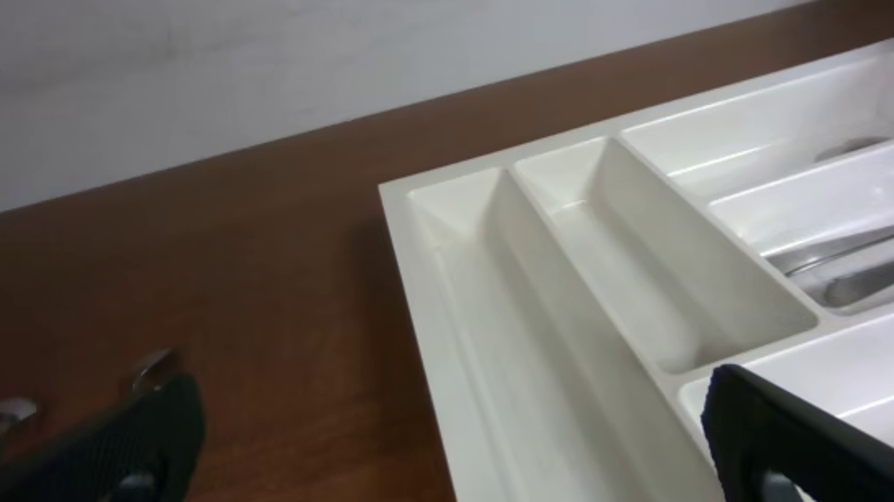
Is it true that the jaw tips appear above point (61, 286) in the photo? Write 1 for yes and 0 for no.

0

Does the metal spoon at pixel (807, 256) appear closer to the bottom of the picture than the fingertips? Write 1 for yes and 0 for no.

0

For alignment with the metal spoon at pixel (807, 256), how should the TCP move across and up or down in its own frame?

right by 21.0 cm and down by 9.4 cm

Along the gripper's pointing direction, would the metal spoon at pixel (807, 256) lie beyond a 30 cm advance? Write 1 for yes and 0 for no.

0

